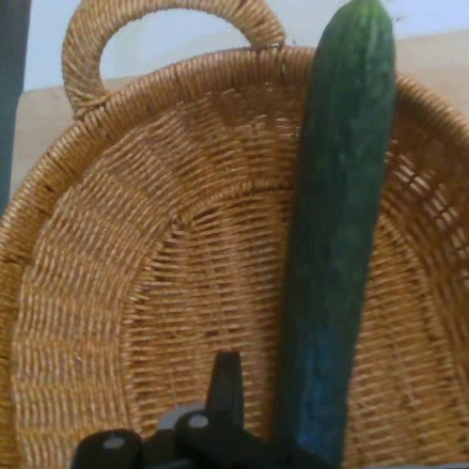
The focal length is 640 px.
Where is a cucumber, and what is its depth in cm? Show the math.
Pixel: (353, 82)
Edges: (291, 222), (373, 235)
Size in pixels = √((373 − 291)² + (235 − 222)²) = 83 px
Physical size ≈ 3.6 cm
Distance = focal length × physical size ÷ size in pixels = 640 × 3.6 ÷ 83 = 27.8 cm
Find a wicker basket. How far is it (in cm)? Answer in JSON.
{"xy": [135, 256], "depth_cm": 36.0}
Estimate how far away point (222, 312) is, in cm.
34.8
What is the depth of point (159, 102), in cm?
32.2
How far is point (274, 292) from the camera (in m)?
0.345
